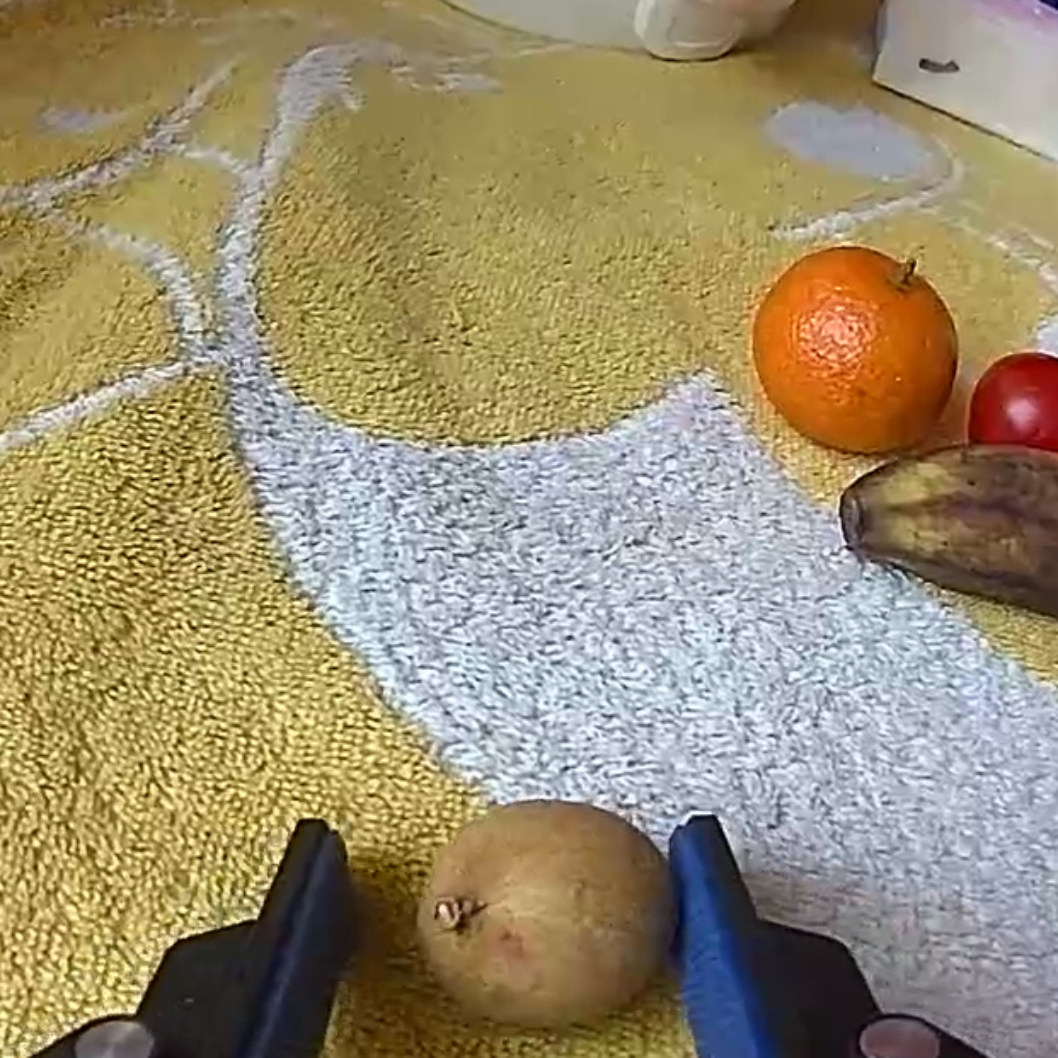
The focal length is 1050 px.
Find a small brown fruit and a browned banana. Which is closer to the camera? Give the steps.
Small brown fruit: pixel (549, 912), depth ≈ 10.9 cm
Browned banana: pixel (1050, 535), depth ≈ 15.9 cm
Comparison: 10.9 < 15.9
Closer: small brown fruit
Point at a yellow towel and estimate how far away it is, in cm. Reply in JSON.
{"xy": [208, 380], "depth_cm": 17.6}
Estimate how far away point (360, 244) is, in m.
0.206
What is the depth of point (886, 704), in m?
0.156
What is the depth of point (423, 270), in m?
0.207
